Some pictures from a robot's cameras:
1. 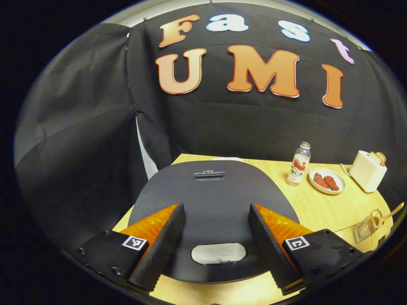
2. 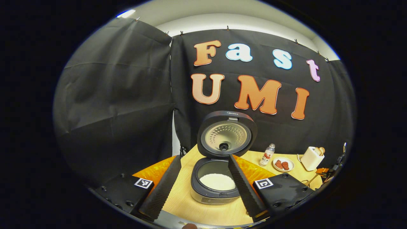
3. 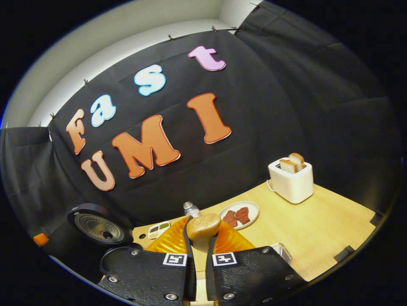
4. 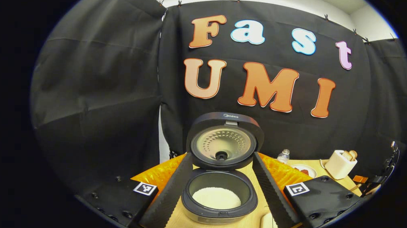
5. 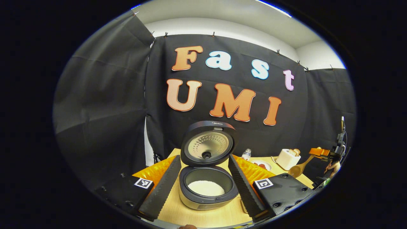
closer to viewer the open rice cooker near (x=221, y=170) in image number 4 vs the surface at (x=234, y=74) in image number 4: the open rice cooker near (x=221, y=170) in image number 4
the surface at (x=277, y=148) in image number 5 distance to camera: 87.2 cm
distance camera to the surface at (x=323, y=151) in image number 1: 57.1 cm
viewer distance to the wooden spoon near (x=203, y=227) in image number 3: 9.7 cm
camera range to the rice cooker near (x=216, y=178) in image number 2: 40.6 cm
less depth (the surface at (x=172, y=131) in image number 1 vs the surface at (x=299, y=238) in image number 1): the surface at (x=299, y=238) in image number 1
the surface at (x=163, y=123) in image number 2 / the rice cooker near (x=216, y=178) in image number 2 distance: 77.8 cm
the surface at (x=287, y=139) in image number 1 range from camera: 62.0 cm
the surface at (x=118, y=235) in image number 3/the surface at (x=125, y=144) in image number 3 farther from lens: the surface at (x=125, y=144) in image number 3
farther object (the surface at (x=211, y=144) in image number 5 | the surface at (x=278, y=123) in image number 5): the surface at (x=278, y=123) in image number 5
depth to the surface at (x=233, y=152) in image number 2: 40.3 cm
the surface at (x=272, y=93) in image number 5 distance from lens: 79.6 cm
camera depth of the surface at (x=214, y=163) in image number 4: 41.0 cm
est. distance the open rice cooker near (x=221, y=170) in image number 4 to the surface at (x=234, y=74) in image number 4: 63.4 cm
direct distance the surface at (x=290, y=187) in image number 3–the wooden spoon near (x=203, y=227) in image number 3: 50.7 cm
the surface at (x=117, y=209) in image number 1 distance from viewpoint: 76.2 cm
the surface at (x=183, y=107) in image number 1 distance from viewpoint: 74.0 cm
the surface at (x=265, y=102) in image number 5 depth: 81.5 cm
